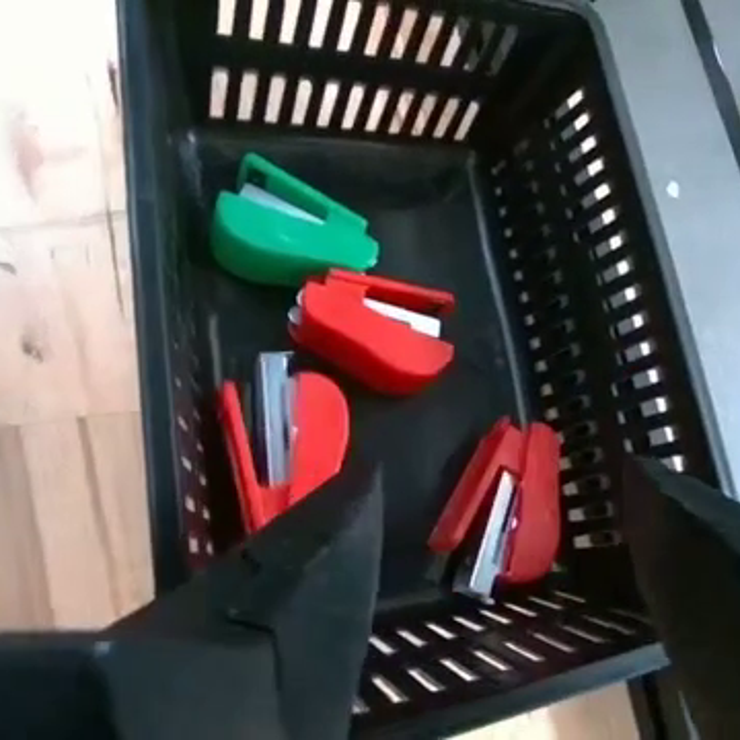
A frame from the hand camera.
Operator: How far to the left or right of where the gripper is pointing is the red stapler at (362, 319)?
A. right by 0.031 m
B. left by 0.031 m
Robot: B
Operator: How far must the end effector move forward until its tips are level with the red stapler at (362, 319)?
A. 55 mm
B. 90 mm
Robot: A
